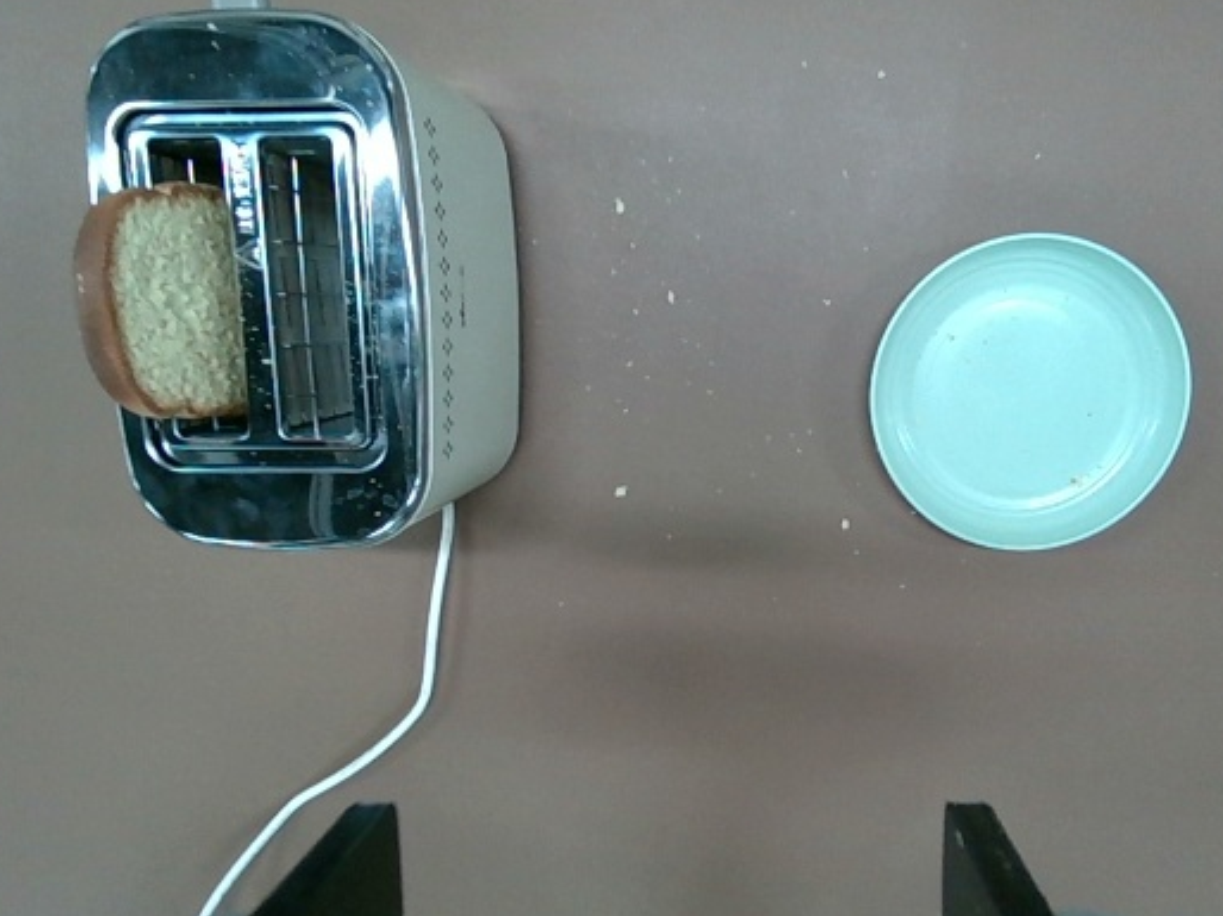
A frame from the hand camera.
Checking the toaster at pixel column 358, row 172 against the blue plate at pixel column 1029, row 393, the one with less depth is the toaster.
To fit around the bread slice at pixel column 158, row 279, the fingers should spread seven centimetres.
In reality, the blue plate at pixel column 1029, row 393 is twenty centimetres wide.
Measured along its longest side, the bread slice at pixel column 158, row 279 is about ten centimetres.
